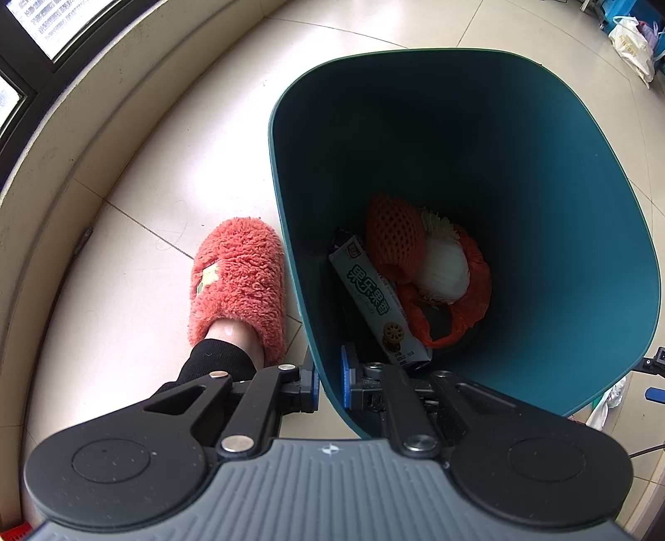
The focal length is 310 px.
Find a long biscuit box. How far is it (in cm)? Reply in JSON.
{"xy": [380, 304], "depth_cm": 35.6}
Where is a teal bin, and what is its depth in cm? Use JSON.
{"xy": [582, 233], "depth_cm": 19.4}
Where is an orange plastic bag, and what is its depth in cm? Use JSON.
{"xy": [470, 291], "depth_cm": 37.0}
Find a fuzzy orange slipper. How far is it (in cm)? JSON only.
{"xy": [239, 282], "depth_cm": 35.7}
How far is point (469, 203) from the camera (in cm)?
33.9
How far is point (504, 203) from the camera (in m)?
0.290
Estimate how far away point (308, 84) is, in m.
0.152
